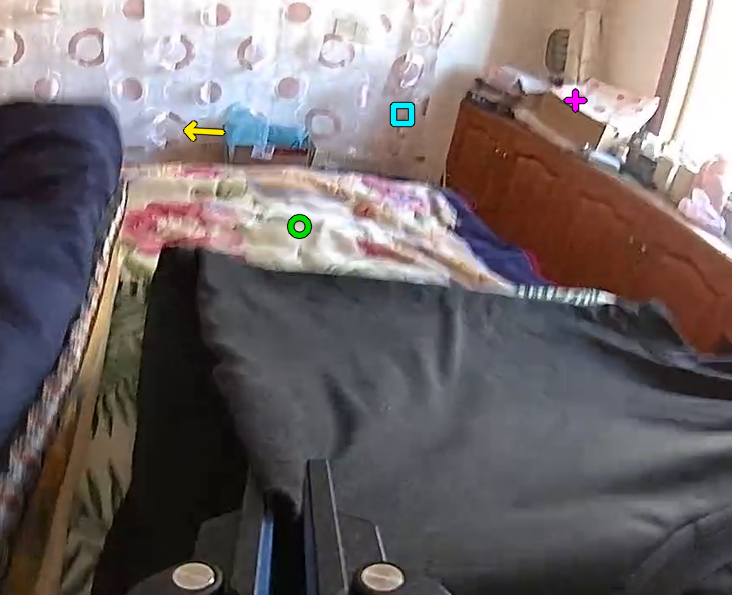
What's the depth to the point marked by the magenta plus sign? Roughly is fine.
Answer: approximately 1.8 m
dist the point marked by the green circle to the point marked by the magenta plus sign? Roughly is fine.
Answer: approximately 1.4 m
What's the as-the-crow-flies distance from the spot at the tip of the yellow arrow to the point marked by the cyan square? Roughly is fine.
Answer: approximately 0.9 m
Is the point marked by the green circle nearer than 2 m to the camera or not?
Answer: yep
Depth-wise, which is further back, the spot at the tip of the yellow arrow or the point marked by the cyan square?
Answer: the point marked by the cyan square
